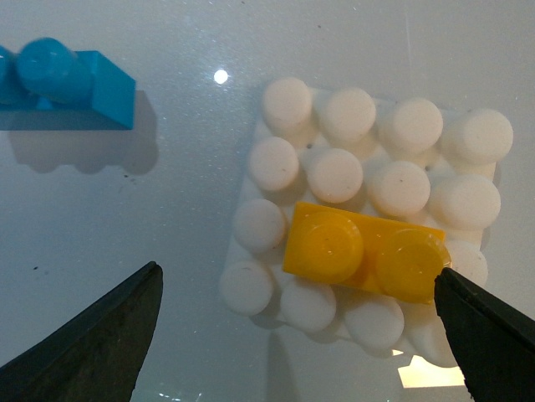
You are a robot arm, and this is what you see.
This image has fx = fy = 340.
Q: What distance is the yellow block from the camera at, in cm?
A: Roughly 13.2 centimetres from the viewpoint.
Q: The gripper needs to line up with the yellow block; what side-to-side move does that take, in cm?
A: About 3.4 centimetres to the right, I think.
